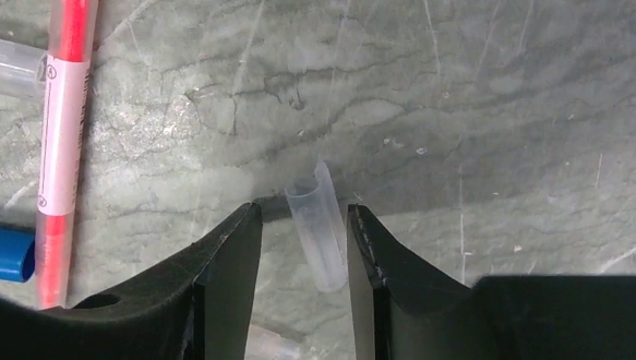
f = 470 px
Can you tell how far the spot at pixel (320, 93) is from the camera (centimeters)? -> 13.4 centimeters
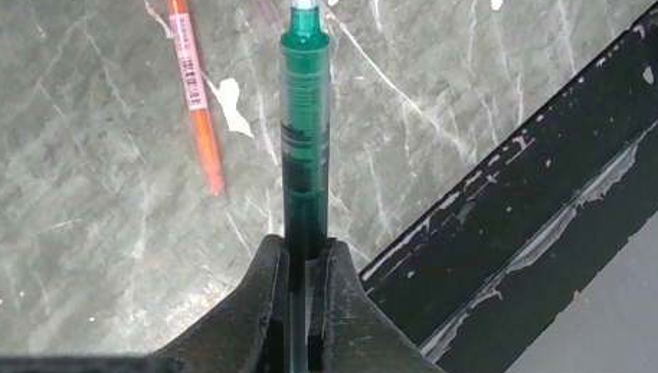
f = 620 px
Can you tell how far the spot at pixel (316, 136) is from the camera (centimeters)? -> 12.1 centimeters
